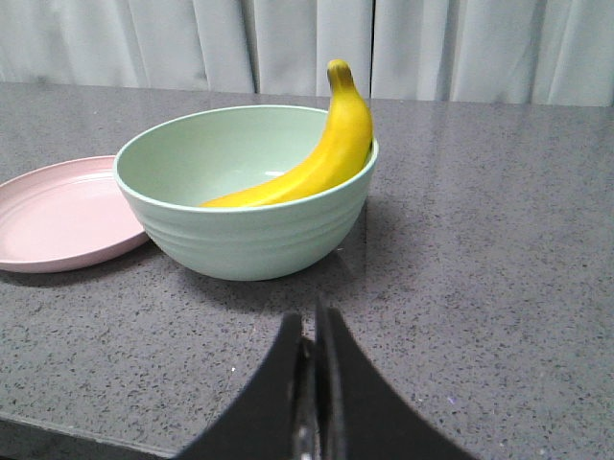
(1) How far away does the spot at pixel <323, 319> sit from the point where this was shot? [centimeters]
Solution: 10.7 cm
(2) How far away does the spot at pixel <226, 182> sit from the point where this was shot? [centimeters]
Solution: 45.2 cm
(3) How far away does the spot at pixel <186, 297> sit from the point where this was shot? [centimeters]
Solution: 36.2 cm
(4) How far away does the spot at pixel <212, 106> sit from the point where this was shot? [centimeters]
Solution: 76.4 cm
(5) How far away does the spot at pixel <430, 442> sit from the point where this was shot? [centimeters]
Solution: 6.4 cm
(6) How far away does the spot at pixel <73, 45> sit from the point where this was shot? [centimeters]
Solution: 85.6 cm
